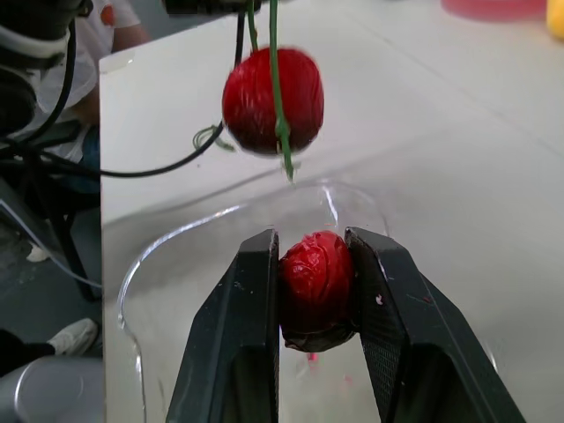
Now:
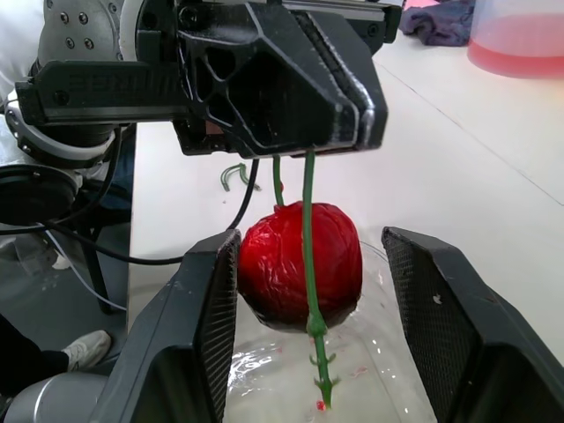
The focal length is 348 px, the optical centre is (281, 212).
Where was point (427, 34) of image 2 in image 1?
out of view
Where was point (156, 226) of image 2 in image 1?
[127, 194]
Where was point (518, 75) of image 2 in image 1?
[488, 19]
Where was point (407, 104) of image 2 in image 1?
[379, 55]
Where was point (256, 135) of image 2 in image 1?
moved
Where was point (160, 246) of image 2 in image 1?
[133, 213]
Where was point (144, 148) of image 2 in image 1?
[108, 118]
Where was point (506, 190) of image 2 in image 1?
[481, 131]
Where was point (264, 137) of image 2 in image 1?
moved
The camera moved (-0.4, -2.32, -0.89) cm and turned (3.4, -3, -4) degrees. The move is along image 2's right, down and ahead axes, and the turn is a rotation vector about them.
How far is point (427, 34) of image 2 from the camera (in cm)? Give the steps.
In image 1: out of view, so can't triangulate
Depth by eye ≈ 56.2 cm
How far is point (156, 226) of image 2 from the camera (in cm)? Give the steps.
In image 1: (127, 194)
Lens distortion: small
With the camera's turn undone = (127, 194) rotated by (-3.4, 3, 4) degrees = (149, 205)
Parallax in y = 205 − 226 = -21 px
Pixels from centre = 205 − 212 = -7 px
Depth = (focal length × move down − pixels from centre × move ahead) / parallax = (348 × (-2.32) − (-7) × (-0.89)) / (-21) = (-807.36 − 6.23) / (-21) = -813.59 / (-21) = 38.7 cm
